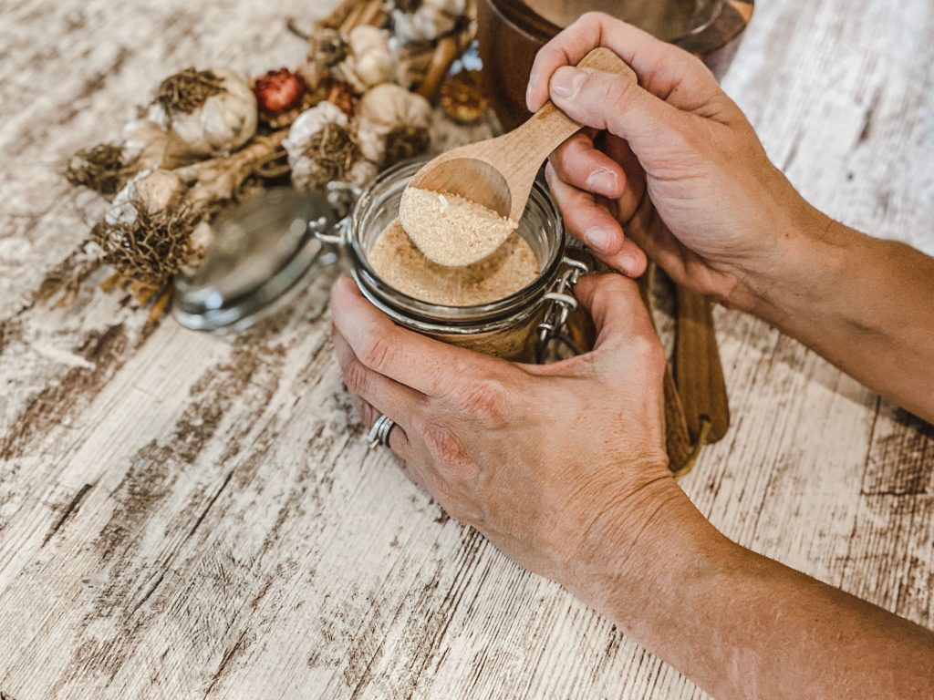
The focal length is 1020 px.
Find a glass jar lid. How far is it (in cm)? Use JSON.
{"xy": [257, 261], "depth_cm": 44.7}
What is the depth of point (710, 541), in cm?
32.9
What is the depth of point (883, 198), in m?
0.480
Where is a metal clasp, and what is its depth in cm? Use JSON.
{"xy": [560, 308], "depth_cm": 38.3}
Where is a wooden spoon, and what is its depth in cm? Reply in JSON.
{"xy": [496, 175], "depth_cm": 36.0}
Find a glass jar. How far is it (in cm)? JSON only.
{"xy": [321, 240], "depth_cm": 39.6}
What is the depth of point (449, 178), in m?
0.366
